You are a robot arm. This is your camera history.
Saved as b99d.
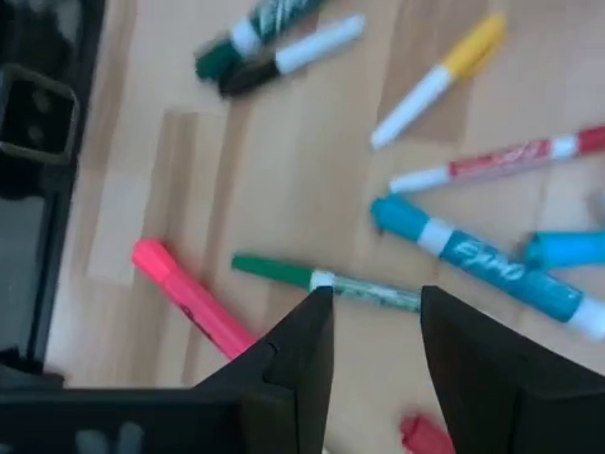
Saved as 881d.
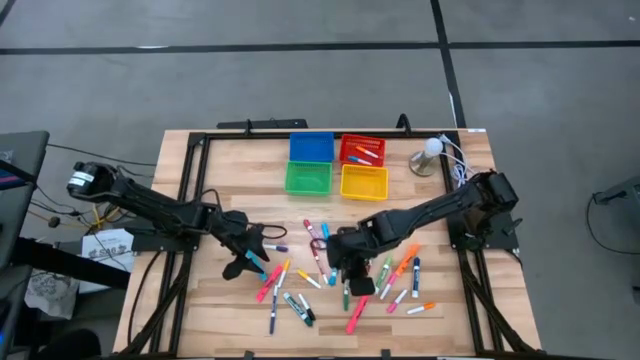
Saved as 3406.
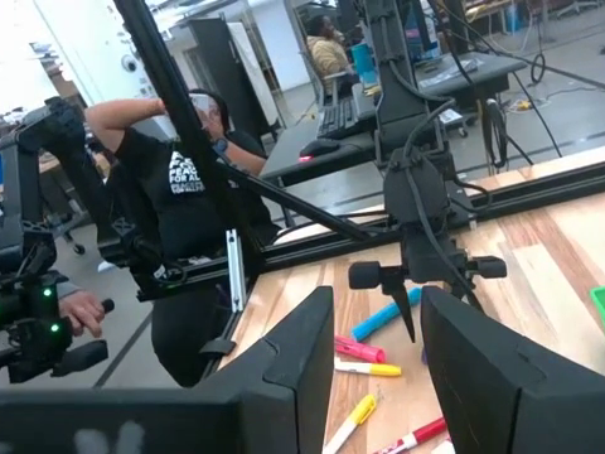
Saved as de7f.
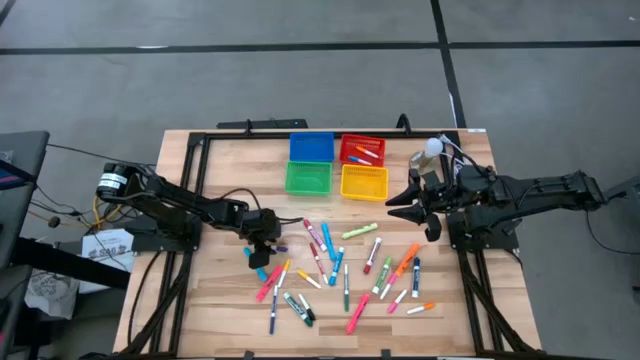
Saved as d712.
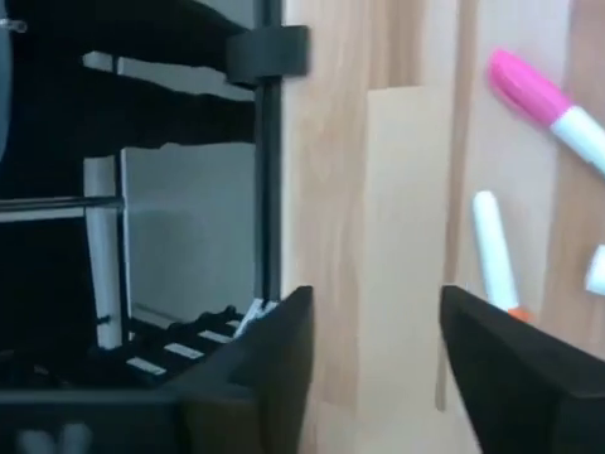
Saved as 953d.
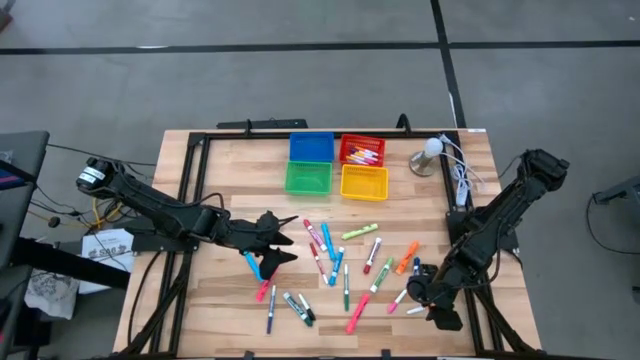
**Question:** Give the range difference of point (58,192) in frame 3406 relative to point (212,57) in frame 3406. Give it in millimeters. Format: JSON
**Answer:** {"answer_mm": 577}

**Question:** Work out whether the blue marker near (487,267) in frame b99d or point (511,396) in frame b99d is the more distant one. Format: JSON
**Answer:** {"answer": "blue marker near (487,267) in frame b99d"}

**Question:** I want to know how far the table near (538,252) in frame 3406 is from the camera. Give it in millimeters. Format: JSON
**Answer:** {"answer_mm": 562}

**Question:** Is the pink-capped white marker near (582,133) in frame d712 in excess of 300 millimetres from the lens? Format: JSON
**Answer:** {"answer": false}

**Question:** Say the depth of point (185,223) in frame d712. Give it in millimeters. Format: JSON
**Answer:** {"answer_mm": 1565}

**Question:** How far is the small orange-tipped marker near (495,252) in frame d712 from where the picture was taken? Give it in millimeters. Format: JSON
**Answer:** {"answer_mm": 170}

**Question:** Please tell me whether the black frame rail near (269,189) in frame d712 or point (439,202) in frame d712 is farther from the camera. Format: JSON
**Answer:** {"answer": "black frame rail near (269,189) in frame d712"}

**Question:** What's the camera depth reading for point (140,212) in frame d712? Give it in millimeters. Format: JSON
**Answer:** {"answer_mm": 1727}

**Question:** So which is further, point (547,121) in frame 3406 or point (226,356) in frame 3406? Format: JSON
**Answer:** {"answer": "point (547,121) in frame 3406"}

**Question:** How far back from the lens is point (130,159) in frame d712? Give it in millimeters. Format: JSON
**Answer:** {"answer_mm": 1734}

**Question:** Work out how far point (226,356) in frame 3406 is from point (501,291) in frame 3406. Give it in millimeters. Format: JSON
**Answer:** {"answer_mm": 408}

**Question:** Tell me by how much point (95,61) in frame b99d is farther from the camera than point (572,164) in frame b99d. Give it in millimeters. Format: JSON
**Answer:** {"answer_mm": 84}

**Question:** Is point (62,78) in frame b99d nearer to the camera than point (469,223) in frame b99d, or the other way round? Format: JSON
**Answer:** {"answer": "point (469,223) in frame b99d"}

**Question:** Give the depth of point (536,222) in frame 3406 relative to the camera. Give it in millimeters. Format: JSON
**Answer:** {"answer_mm": 628}

